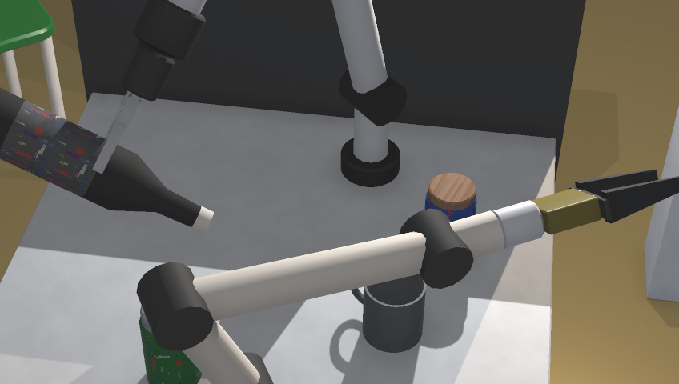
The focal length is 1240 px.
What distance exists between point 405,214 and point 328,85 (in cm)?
25.6

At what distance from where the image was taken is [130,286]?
1648mm

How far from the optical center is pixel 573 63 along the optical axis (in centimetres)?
179.6

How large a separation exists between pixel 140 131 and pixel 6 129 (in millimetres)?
463

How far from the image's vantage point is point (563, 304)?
2.783 m

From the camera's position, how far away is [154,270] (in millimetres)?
1207

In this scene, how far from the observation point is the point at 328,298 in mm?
1637

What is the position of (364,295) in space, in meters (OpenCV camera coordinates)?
(0.031, 0.129, 1.541)

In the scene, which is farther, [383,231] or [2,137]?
[383,231]

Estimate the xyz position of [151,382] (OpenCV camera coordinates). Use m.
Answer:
(-0.228, 0.231, 1.505)

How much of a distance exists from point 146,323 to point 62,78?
2079 millimetres

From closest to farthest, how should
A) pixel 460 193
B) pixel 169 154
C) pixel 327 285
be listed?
pixel 327 285
pixel 460 193
pixel 169 154

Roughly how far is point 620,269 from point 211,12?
1406 mm

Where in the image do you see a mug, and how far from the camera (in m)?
(392,320), 1.527 m

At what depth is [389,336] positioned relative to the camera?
5.077ft

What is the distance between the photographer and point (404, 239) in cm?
130.1

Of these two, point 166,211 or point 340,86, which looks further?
point 340,86

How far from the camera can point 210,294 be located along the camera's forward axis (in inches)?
47.32
